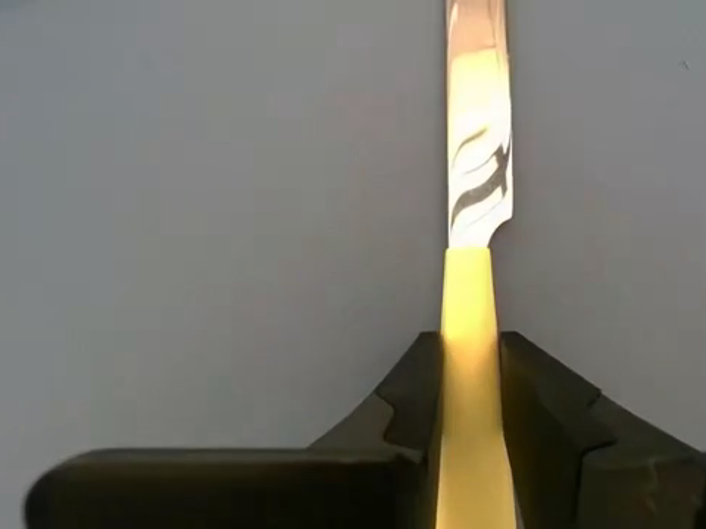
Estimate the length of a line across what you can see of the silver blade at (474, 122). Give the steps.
Physical size ≈ 1.3 cm
Opposite edges: (447, 123), (510, 122)
Size in pixels = √((510 - 447)² + (123 - 122)²) = 63 px
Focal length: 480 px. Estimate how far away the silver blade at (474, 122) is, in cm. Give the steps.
Depth = focal length × physical size / size in pixels = 480 × 1.3 / 63 = 9.9 cm
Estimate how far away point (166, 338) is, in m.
0.09
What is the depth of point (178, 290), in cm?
9.1
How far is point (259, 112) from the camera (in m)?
0.10
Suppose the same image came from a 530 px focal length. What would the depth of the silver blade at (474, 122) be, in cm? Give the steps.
Depth = focal length × physical size / size in pixels = 530 × 1.3 / 63 = 10.9 cm
